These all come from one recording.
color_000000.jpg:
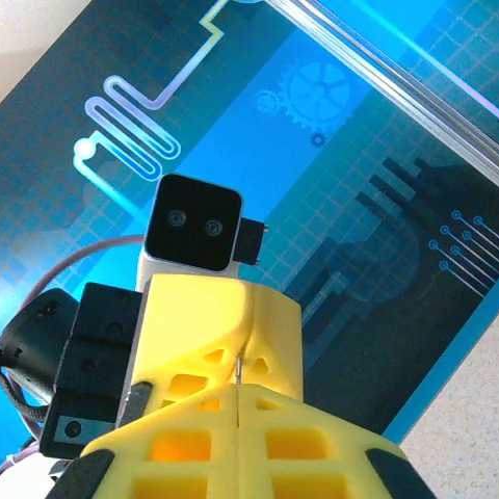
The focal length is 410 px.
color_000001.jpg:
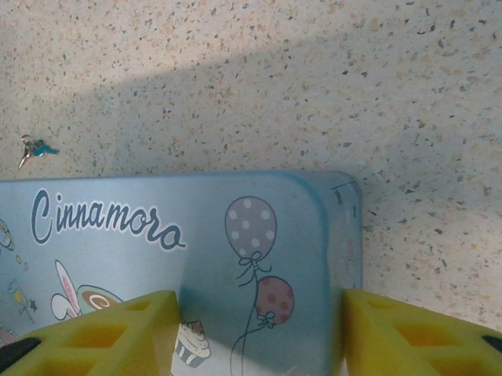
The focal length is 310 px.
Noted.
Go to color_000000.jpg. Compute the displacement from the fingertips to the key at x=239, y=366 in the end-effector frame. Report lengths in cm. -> 0.0 right; 0.1 up; 1.2 forward
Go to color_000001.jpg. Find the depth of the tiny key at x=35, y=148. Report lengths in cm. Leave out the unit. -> 25.1
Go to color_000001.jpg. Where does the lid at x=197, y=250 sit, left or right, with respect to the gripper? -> left
